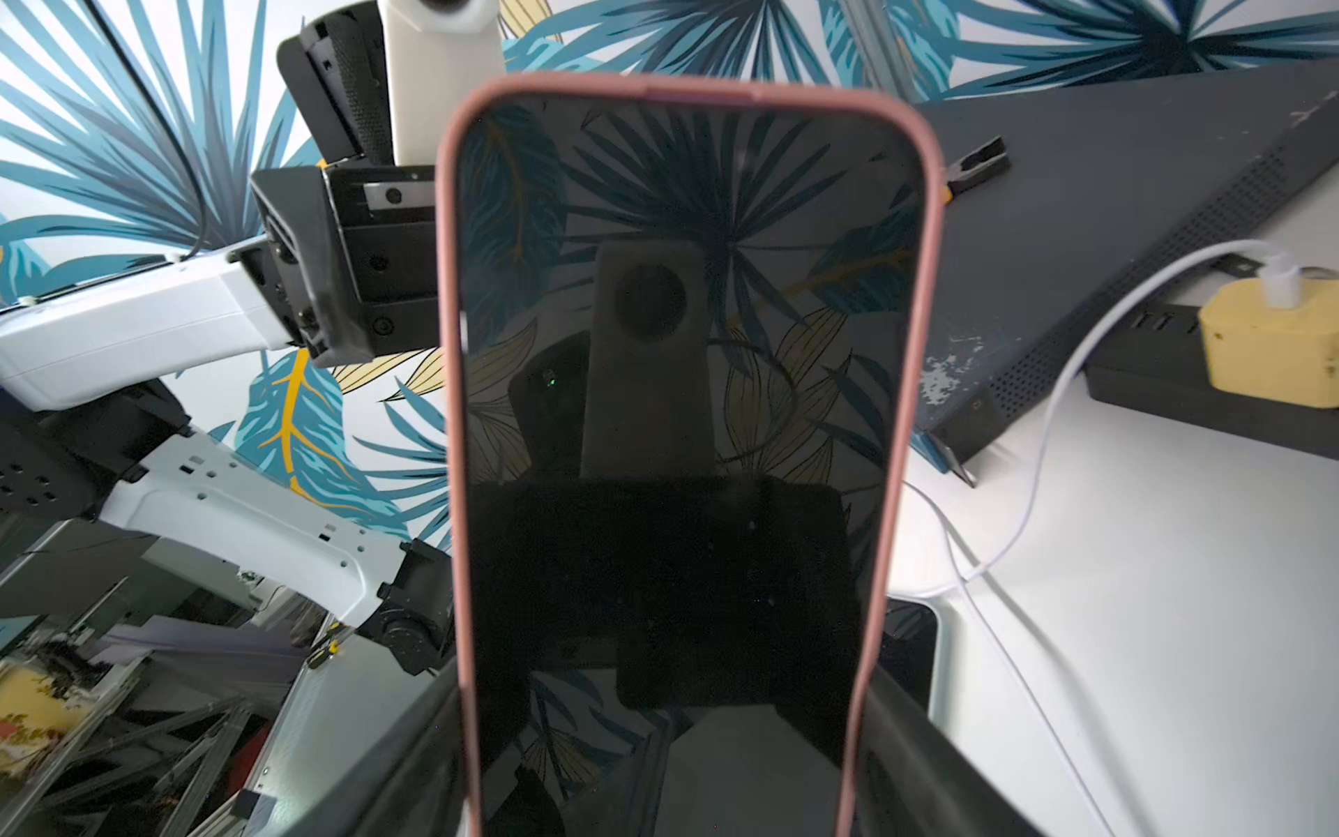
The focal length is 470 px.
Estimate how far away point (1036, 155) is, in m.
0.374
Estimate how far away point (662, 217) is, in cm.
6.8
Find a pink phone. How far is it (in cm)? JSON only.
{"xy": [690, 234], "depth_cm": 6.9}
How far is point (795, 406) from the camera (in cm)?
7.7
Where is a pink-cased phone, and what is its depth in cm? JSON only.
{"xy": [593, 85], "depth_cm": 6.4}
